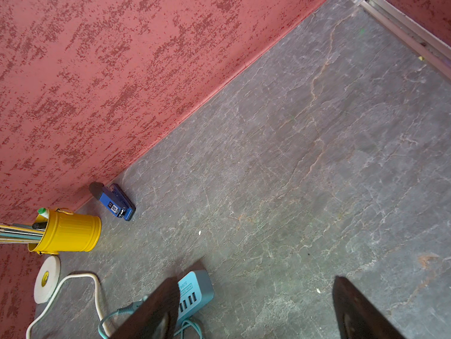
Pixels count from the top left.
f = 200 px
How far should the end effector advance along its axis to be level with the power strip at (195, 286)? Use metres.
0.157 meters
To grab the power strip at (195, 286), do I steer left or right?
left
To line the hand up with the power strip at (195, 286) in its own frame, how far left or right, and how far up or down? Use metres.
left 0.099 meters, down 0.211 meters
